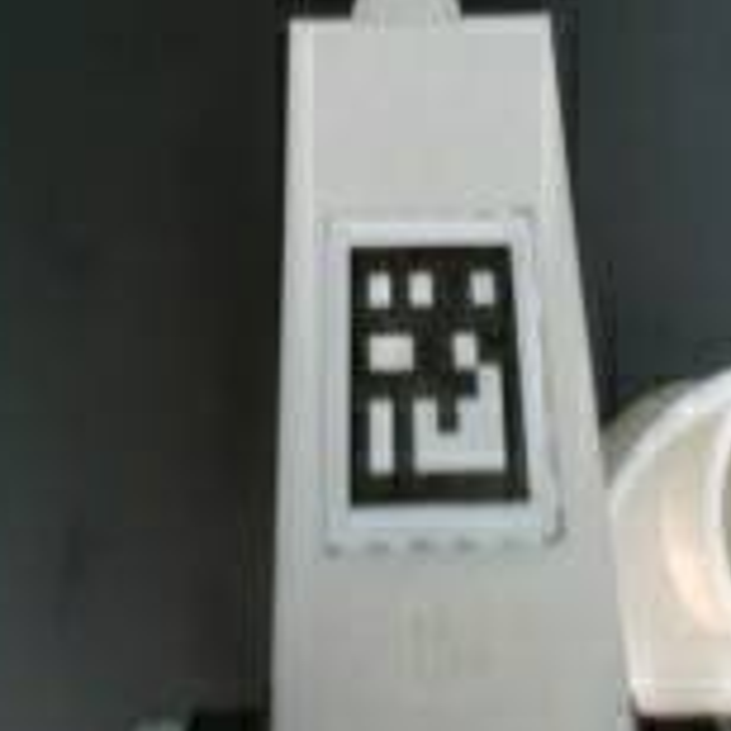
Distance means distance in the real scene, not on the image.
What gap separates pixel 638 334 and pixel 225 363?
0.100m

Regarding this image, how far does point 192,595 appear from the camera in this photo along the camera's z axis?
0.172m

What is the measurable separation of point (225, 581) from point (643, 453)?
93 millimetres

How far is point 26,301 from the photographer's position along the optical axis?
175 mm

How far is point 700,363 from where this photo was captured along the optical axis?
0.182m

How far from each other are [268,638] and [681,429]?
93mm

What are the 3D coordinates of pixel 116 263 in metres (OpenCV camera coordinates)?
(-0.057, -0.013, 0.176)

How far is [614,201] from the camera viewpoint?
183mm

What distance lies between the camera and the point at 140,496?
0.173 meters

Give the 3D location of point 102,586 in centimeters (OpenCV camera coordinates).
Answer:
(-5.9, 2.8, 17.1)

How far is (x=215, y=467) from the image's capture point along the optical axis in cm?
17.4

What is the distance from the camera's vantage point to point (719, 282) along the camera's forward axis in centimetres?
18.3

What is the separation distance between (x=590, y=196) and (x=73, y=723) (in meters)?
0.139

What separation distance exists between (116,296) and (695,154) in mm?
142

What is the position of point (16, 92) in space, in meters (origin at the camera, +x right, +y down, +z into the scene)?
(-0.080, -0.036, 0.178)

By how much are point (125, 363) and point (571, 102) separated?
4.44 inches

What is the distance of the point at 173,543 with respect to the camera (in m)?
0.173

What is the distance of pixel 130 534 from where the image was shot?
0.172m
